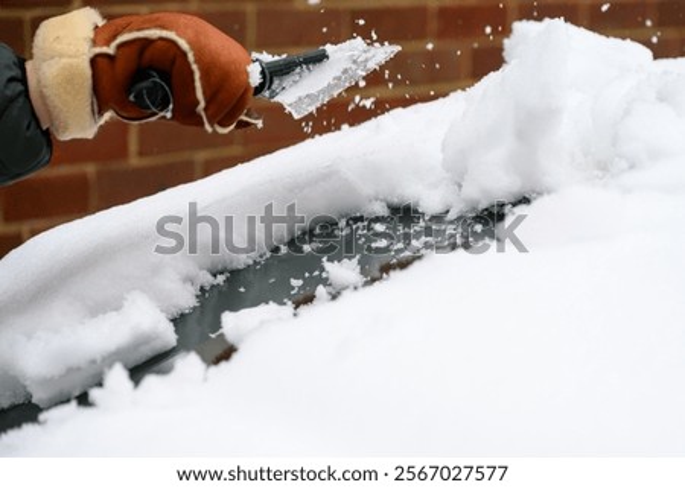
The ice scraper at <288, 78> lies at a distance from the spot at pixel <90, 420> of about 410 mm.
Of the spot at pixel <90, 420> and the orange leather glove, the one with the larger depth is the orange leather glove.
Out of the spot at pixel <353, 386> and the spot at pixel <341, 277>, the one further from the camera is the spot at pixel <341, 277>.
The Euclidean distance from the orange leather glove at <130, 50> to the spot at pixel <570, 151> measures 372 mm.
